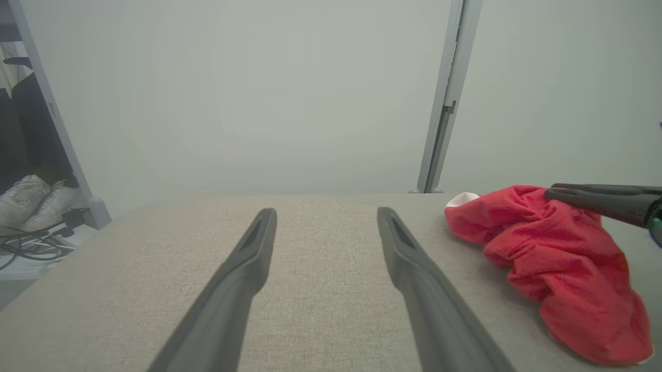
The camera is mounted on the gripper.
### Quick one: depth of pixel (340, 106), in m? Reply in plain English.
It's 0.646 metres away.

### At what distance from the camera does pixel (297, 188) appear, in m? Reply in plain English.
It's roughly 0.743 metres from the lens.

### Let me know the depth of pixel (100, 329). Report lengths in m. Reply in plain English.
0.217 metres from the camera.

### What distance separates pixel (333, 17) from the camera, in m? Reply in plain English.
Estimated at 0.554 metres.

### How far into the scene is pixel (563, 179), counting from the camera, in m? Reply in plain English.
Somewhere near 0.791 metres.

